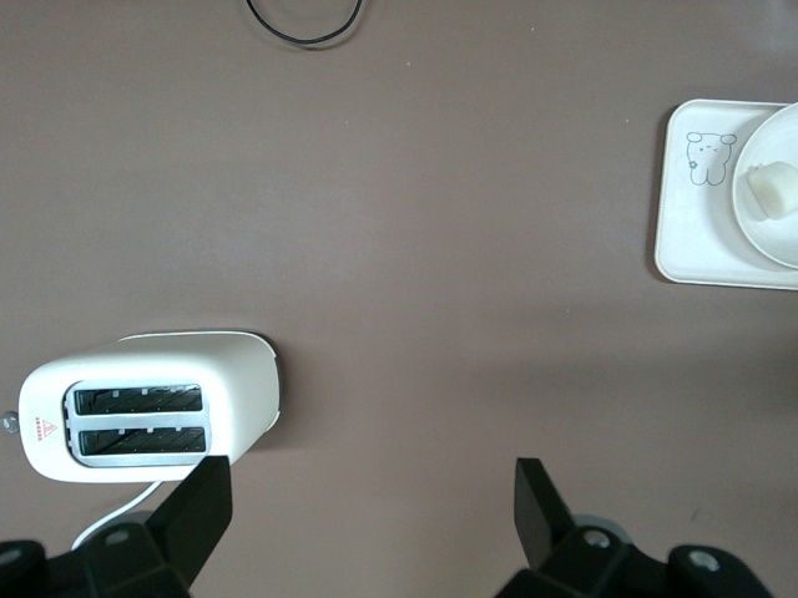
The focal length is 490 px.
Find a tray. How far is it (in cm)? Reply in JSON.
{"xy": [702, 248], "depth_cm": 59.7}
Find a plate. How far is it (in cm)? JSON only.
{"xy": [774, 142], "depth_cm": 58.5}
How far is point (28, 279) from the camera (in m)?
0.626
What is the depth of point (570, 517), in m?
0.114
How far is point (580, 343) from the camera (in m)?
0.615
